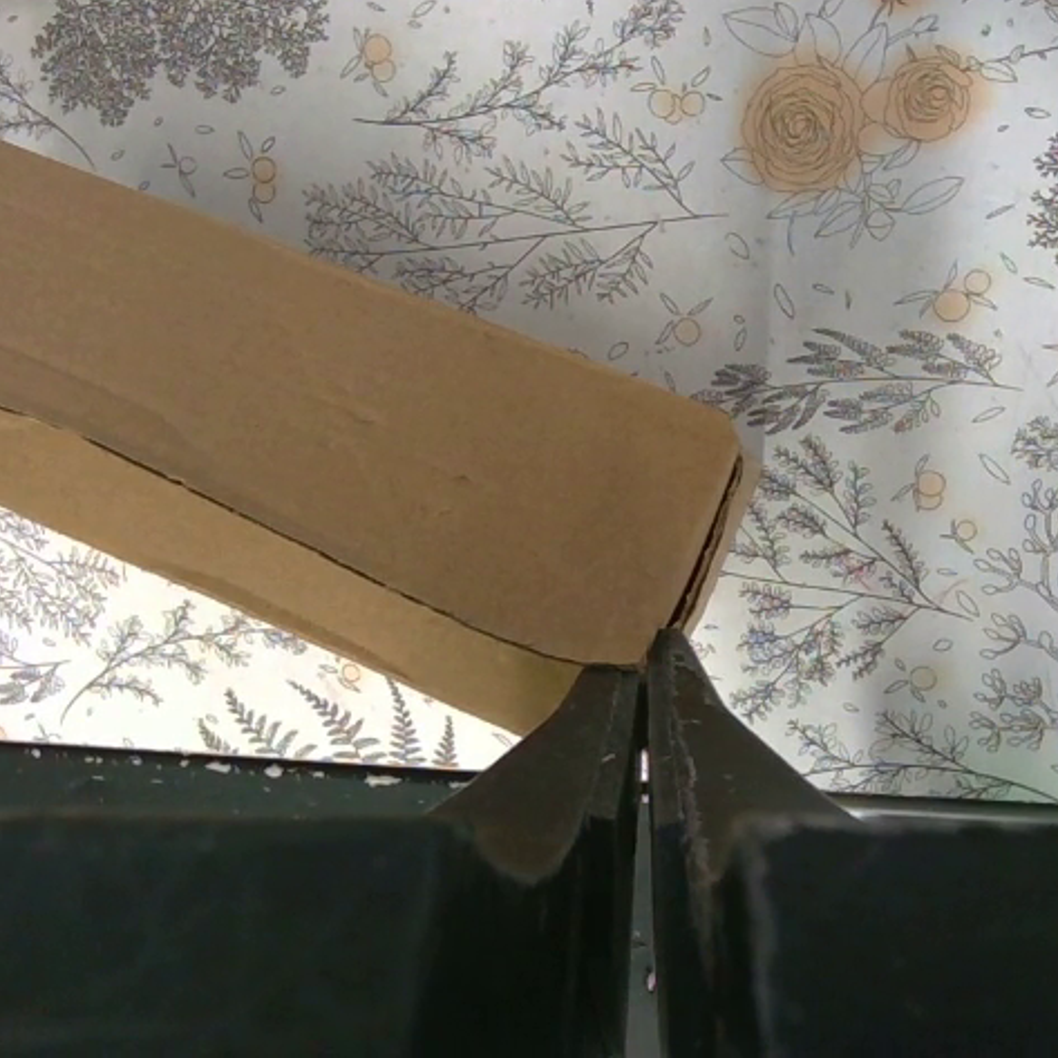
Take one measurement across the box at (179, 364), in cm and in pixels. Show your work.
Actual size ≈ 6.0 cm
Edge pixels: (106, 551), (233, 229)
Apparent size = √((233 - 106)² + (551 - 229)²) = 346 px
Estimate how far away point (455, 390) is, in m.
0.16
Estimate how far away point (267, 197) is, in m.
0.36
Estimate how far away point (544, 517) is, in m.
0.15
